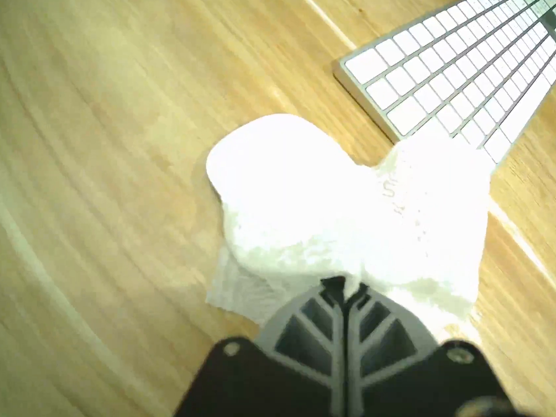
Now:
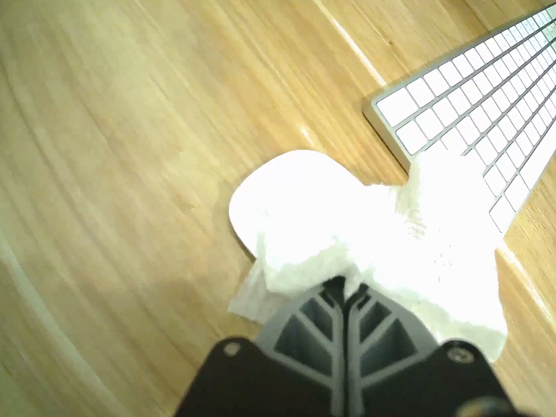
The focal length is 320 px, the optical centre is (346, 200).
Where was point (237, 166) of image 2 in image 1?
[213, 128]
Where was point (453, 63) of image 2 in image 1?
[424, 25]
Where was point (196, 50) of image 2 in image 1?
[171, 29]
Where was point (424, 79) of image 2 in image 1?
[394, 40]
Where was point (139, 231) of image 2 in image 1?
[124, 189]
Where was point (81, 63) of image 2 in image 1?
[69, 49]
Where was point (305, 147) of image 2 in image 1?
[279, 110]
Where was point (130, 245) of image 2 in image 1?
[116, 202]
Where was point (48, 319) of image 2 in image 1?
[43, 272]
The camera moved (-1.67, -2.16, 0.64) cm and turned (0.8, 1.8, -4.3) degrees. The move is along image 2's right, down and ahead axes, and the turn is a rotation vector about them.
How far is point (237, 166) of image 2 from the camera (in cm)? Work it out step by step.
In image 1: (213, 128)
Lens distortion: small
With the camera's turn undone = (213, 128) rotated by (-0.8, -1.8, 4.3) degrees = (207, 122)
Parallax in y = 122 - 166 = -44 px
Pixels from centre = 122 - 200 = -78 px
Depth = (focal length * move down - pixels from centre * move ahead) / parallax = (320 * (-2.16) - (-78) * 0.64) / (-44) = (-691.2 - (-49.92)) / (-44) = -641.28 / (-44) = 14.6 cm
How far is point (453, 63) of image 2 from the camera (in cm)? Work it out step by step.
In image 1: (424, 25)
Lens distortion: too large to triangulate
Estimated depth ≈ 21.6 cm
